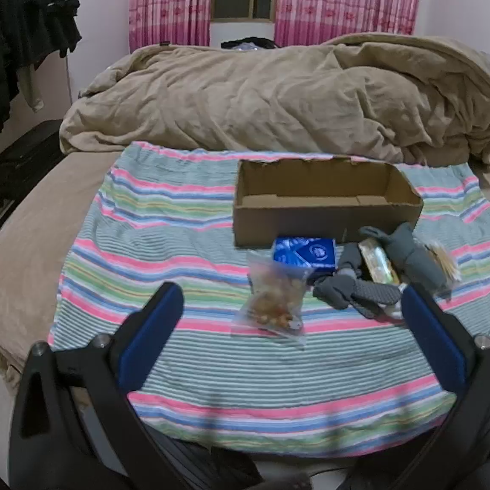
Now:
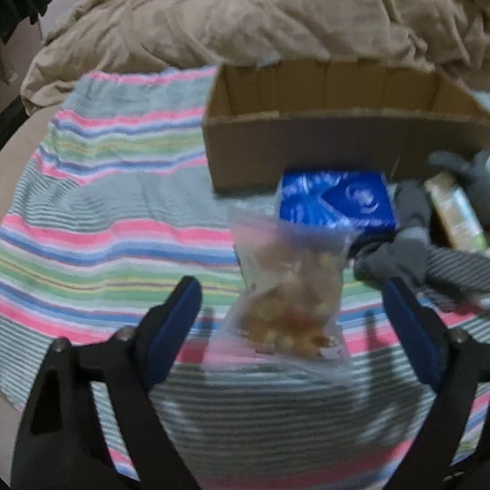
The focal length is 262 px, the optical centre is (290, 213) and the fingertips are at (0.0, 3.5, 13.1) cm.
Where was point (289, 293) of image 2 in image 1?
[275, 297]
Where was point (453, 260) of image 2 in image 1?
[369, 287]
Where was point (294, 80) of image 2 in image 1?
[288, 172]
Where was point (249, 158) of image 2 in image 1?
[258, 228]
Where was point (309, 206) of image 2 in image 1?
[289, 255]
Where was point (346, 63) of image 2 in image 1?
[323, 161]
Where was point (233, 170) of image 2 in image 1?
[248, 233]
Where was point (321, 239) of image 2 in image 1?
[293, 272]
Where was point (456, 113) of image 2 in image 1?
[385, 200]
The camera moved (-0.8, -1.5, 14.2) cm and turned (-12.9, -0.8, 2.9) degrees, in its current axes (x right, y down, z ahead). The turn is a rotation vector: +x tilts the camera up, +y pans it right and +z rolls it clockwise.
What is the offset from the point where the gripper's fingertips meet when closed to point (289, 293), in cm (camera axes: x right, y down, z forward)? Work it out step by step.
Match in image 1: (275, 297)
Lens distortion: small
Without the rotation = (275, 297) rotated by (12.9, 0.8, -2.9) degrees = (282, 236)
Shift in y = 236 - 293 = -57 px
Pixels from centre = 236 - 213 = 23 px
Depth = (focal length * move down - pixels from centre * move ahead) / shift = (262 * (-1.5) - 23 * 14.2) / (-57) = (-393 - 326.6) / (-57) = -719.6 / (-57) = 12.6 cm
Right of the camera ≈ -0.1 cm
Down from the camera ≈ 4.0 cm
Offset = (right, down, depth) - fingertips = (-0.1, 4.0, 12.6) - (0.0, 3.5, 13.1) = (-0.1, 0.5, -0.5) cm
Between the fingers? yes
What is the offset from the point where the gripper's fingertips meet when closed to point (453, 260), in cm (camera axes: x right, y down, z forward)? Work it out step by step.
Match in image 1: (369, 287)
Lens distortion: too large to triangulate
Depth by eye ≈ 13.6 cm
Right of the camera ≈ 9.9 cm
Down from the camera ≈ 2.9 cm
Offset = (right, down, depth) - fingertips = (9.9, 2.9, 13.6) - (0.0, 3.5, 13.1) = (9.9, -0.6, 0.5) cm
Between the fingers? no
